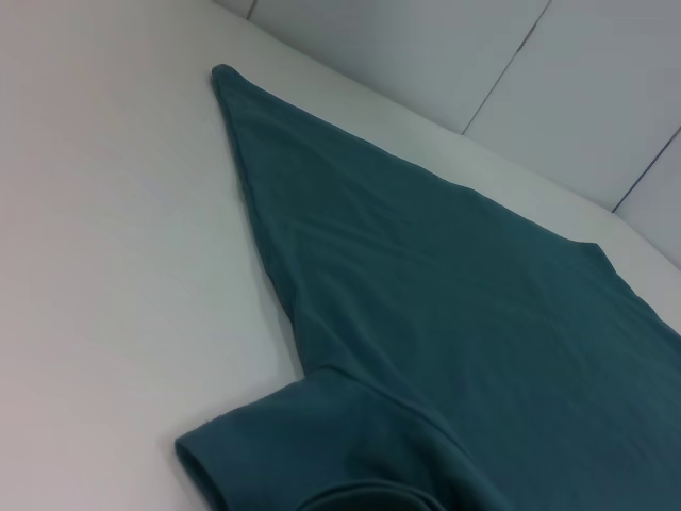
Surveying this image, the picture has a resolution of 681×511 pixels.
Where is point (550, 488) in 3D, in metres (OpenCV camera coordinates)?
(0.107, 0.113, 0.325)

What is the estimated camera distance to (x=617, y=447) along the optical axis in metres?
0.403

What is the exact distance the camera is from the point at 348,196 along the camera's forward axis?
53.4cm

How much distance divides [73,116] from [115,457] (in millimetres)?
253

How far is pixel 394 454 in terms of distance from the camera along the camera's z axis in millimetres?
285

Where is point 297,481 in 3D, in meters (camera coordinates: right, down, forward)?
(-0.014, 0.084, 0.248)

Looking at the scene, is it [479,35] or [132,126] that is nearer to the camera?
[132,126]

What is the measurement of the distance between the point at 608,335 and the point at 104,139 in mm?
450

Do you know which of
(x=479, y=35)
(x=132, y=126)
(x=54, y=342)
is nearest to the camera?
(x=54, y=342)

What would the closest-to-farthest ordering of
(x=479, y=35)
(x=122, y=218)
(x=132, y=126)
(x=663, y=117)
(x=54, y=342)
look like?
(x=54, y=342) < (x=122, y=218) < (x=132, y=126) < (x=479, y=35) < (x=663, y=117)

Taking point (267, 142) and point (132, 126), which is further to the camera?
point (267, 142)

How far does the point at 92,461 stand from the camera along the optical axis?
20.8cm

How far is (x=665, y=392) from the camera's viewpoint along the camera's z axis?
538 millimetres

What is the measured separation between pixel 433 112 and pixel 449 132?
0.042 metres

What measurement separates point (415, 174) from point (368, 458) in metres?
0.472

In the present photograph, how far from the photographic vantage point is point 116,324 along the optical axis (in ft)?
0.869

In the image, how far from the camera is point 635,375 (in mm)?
533

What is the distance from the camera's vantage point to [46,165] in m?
0.334

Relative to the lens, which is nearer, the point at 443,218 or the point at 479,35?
the point at 443,218

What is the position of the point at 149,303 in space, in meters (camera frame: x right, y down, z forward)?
(-0.081, 0.019, 0.286)

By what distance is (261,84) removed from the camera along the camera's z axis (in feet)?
2.254

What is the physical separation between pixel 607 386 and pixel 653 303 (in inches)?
14.73

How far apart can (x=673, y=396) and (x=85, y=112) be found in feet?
1.628
